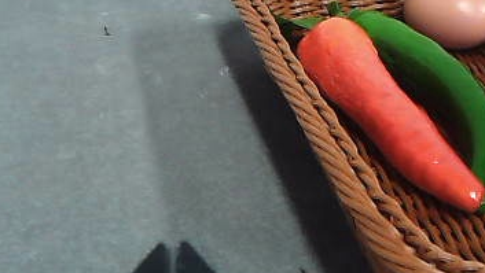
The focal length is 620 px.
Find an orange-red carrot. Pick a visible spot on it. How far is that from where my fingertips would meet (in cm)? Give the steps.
Where the fingertips would meet: pixel (178, 260), depth ≈ 12.3 cm
Orange-red carrot: pixel (338, 58), depth ≈ 33.7 cm
Forward = object depth - fingertip depth = 33.7 - 12.3 = 21.4 cm
Right of the fingertips ≈ 8.8 cm
Down from the fingertips ≈ -5.8 cm
Distance = sqrt(forward^2 + right^2 + down^2) = sqrt(21.4^2 + 8.8^2 + (-5.8)^2) = 23.9 cm
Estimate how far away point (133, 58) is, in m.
0.44
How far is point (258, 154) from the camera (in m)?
0.35
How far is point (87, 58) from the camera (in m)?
0.44
